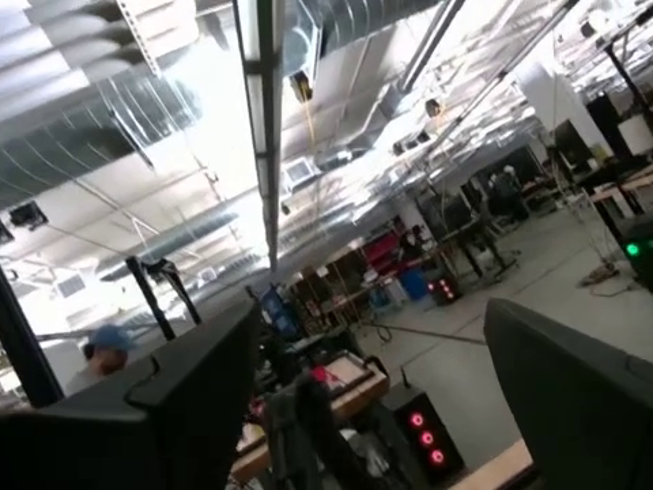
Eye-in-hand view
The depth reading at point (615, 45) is 12.9 ft.
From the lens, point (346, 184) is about 18.2 ft away.
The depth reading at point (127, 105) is 8.0 ft.
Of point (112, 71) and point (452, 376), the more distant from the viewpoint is point (452, 376).
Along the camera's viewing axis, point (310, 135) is 16.7 ft out.
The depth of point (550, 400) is 0.3 ft.
